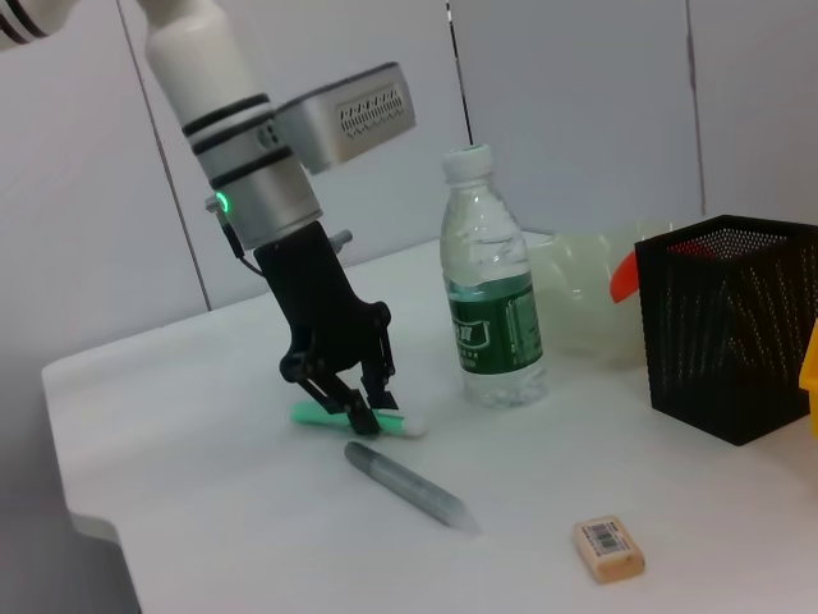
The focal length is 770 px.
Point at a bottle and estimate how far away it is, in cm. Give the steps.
Position in the image: (483, 256)
Opposite edges: (464, 149), (511, 406)
Size in the image = √((511 − 464)² + (406 − 149)²) = 261 px
True size ≈ 18.0 cm
Depth = focal length × true size ÷ size in the image = 770 × 18.0 ÷ 261 = 53.1 cm
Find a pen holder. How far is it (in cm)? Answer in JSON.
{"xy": [729, 282], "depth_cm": 41.3}
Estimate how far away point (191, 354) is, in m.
0.803
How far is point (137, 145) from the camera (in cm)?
87.9
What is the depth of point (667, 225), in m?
0.723
